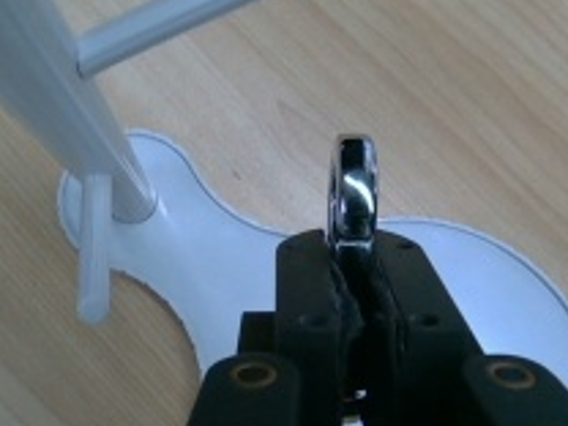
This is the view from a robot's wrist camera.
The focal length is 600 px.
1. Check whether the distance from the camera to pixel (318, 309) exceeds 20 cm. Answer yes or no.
No.
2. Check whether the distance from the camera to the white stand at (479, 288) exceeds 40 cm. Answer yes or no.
No.
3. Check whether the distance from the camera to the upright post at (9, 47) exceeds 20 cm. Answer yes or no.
No.
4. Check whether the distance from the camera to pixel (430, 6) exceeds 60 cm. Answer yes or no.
No.
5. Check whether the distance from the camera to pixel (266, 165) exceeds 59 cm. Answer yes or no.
No.
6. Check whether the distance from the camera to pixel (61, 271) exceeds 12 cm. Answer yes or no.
Yes.
